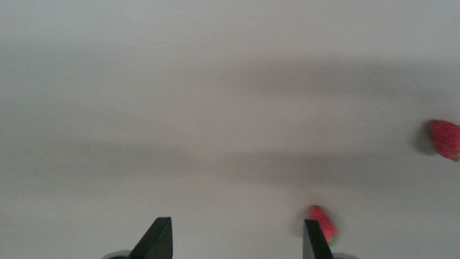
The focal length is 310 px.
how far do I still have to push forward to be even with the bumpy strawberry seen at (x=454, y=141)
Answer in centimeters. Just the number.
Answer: 10.6
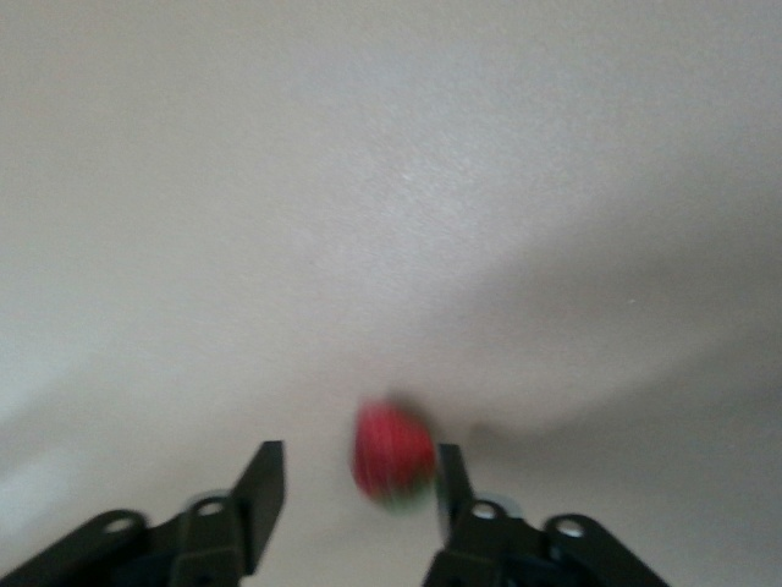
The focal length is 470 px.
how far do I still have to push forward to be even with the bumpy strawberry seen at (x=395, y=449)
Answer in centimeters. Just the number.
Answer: 1.8
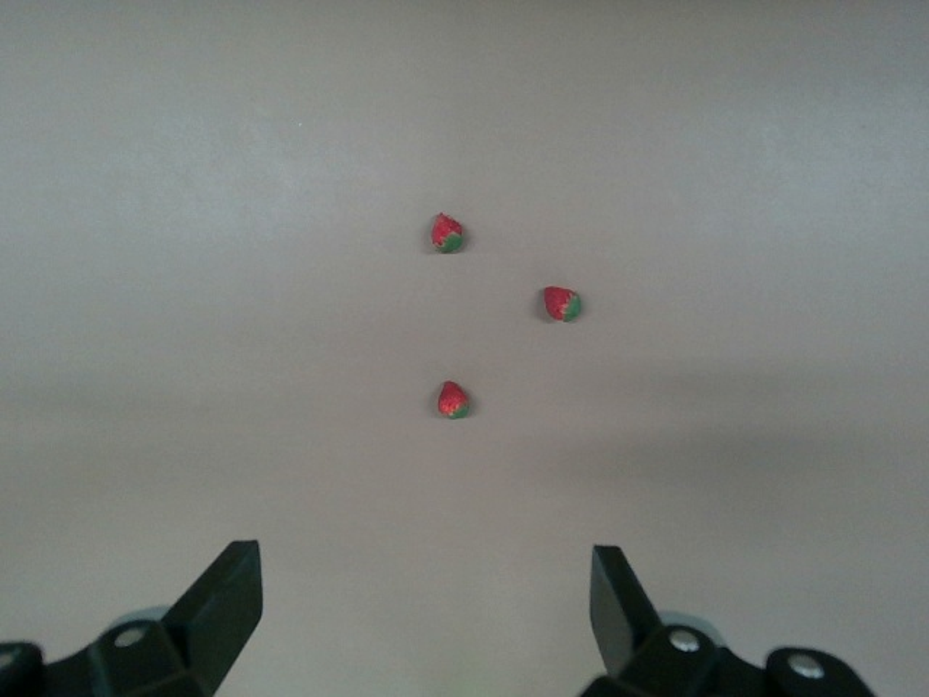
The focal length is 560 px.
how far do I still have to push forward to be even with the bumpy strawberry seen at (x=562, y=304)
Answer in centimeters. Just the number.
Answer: 38.3
